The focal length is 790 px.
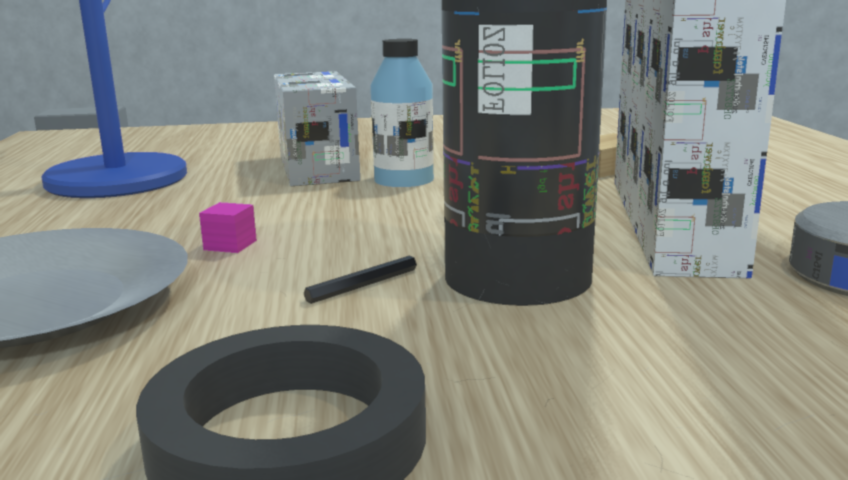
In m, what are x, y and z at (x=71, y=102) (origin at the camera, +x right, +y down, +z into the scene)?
(-1.397, -0.545, 3.113)

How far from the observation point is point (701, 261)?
0.461m

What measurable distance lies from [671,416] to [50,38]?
324.0 cm

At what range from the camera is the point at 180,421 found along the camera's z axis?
28.1 centimetres

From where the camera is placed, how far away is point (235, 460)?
0.258m

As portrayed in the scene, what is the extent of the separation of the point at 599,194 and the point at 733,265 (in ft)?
0.630

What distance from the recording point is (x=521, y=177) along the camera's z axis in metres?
0.408

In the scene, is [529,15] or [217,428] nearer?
[217,428]

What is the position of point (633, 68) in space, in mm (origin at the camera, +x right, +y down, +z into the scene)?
(152, -124, 569)

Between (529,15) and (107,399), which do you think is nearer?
(107,399)

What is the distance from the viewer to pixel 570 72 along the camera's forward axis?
0.395 meters

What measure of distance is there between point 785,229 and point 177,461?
17.57 inches

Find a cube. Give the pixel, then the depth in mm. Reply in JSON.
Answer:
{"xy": [228, 227], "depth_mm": 518}

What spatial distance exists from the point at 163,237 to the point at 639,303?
293mm

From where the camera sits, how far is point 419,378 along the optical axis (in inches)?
12.09

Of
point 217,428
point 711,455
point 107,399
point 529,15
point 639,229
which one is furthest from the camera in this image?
point 639,229

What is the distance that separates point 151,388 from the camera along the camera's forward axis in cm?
30.4

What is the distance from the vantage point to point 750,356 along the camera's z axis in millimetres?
370
